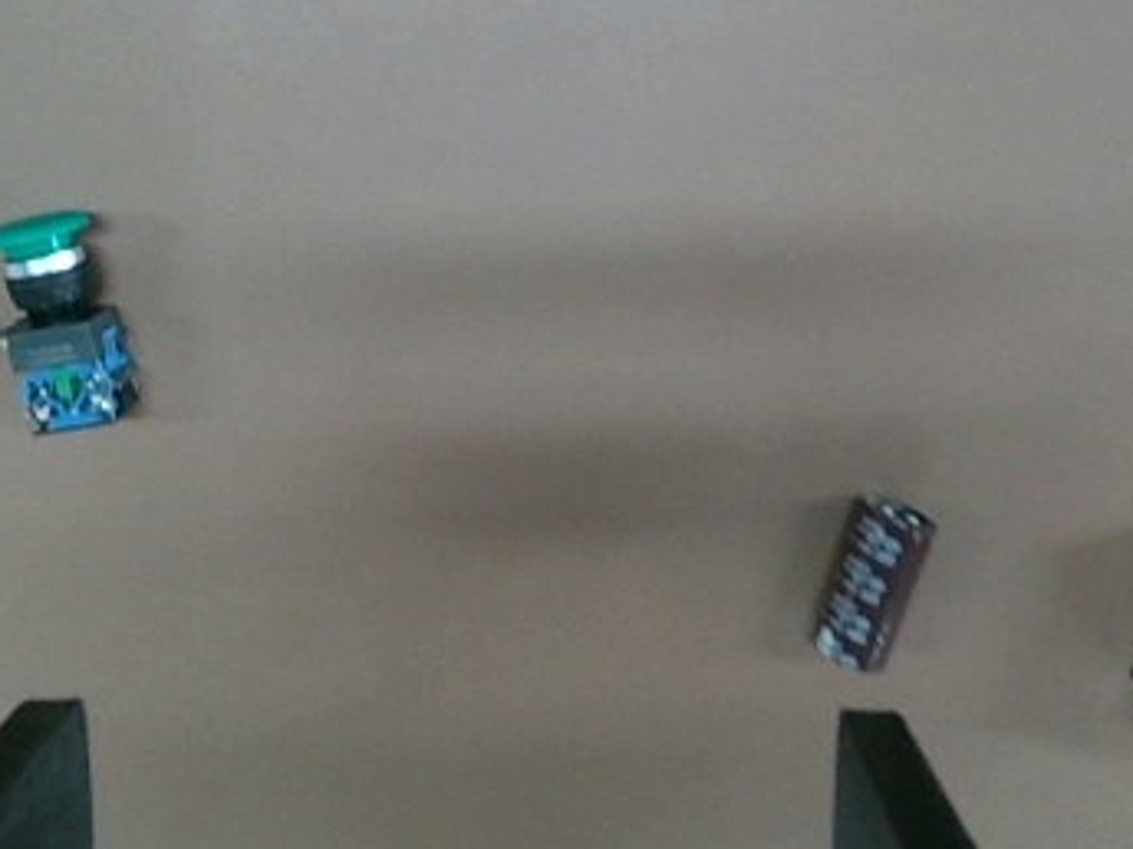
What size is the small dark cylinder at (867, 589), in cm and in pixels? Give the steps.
Physical span ~ 6.6 cm
Edges: (840, 665), (898, 505)
Span in the image = sqrt((898 - 840)**2 + (665 - 505)**2) = 170 px
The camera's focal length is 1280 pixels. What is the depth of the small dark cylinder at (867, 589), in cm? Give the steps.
Depth = focal length * physical span / span in the image = 1280 * 6.6 / 170 = 49.7 cm
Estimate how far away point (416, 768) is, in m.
0.52
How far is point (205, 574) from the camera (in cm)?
50.6
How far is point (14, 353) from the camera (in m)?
0.46
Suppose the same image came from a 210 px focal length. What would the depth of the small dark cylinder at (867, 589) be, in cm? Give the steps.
Depth = focal length * physical span / span in the image = 210 * 6.6 / 170 = 8.2 cm
